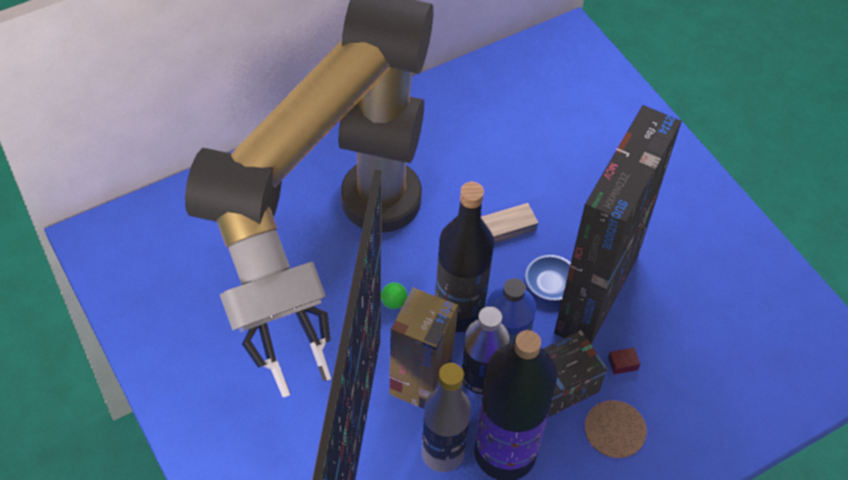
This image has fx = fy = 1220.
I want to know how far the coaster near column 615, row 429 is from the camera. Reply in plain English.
Its depth is about 1.72 metres.
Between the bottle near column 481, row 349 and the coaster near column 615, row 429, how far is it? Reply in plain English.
It comes to 0.24 metres.
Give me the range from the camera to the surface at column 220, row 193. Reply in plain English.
Maybe 1.61 metres.
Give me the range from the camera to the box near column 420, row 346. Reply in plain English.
About 1.59 metres.
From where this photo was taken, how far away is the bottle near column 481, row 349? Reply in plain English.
Looks like 1.63 metres.
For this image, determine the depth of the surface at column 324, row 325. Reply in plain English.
1.66 metres or so.
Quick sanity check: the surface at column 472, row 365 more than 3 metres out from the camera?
no
